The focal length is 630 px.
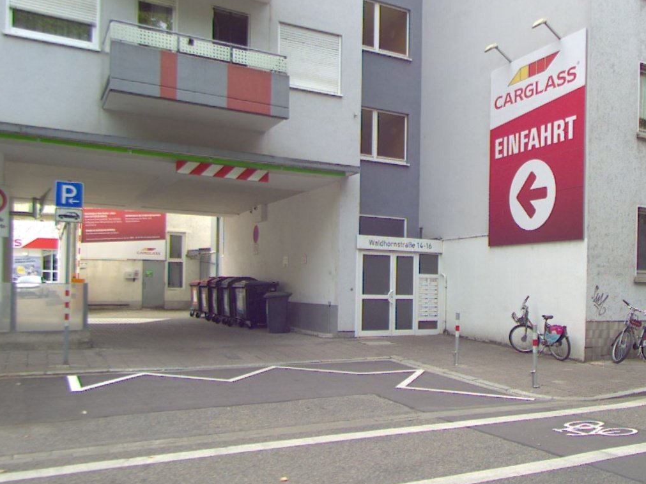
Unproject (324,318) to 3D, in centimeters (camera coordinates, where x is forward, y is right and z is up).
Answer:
(1563, 6, -183)

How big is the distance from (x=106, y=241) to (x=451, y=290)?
17.6 metres

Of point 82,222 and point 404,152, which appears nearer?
point 404,152

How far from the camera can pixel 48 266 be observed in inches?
1970

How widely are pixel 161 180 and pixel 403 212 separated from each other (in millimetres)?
6486

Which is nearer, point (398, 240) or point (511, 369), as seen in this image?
point (511, 369)

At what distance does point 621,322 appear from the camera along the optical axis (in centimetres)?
1162

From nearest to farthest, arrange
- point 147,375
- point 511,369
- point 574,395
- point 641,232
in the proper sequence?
point 574,395 < point 147,375 < point 511,369 < point 641,232

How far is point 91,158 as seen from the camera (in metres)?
14.4

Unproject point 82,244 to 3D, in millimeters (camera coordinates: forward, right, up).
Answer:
(27872, -9968, -180)

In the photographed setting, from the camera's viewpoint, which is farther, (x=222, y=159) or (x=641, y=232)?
(x=641, y=232)

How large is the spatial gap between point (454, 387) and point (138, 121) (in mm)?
8586

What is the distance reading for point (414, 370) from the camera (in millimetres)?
10500

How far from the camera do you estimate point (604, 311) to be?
12.0 metres

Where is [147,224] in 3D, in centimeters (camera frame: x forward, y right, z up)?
(2892, -759, 69)

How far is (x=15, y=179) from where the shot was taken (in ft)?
59.6

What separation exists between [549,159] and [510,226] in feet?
5.59

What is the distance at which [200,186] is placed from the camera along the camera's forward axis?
59.5 feet

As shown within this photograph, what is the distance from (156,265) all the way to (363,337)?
54.9ft

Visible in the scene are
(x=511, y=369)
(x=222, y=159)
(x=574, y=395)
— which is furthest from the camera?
(x=222, y=159)

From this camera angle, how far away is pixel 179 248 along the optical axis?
29.5 meters

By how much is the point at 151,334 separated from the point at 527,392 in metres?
9.15

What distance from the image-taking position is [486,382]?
9423 millimetres
